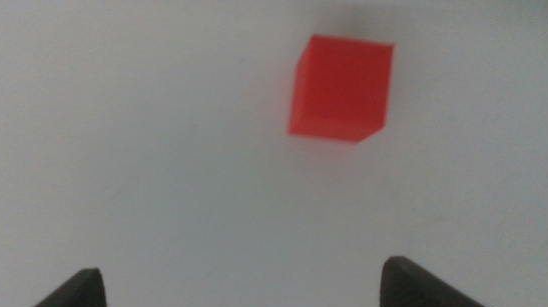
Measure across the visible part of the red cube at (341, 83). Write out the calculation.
Actual size: about 6.3 cm
Edges: (335, 139), (347, 38)
Size in the image = sqrt((347 - 335)^2 + (139 - 38)^2) = 102 px
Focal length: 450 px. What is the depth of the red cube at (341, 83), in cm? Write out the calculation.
Distance = focal length * actual size / size in the image = 450 * 6.3 / 102 = 27.8 cm
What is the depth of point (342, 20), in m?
0.320
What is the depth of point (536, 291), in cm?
30.4
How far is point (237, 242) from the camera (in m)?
0.303
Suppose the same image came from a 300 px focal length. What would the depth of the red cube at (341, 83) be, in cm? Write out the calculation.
Distance = focal length * actual size / size in the image = 300 * 6.3 / 102 = 18.5 cm
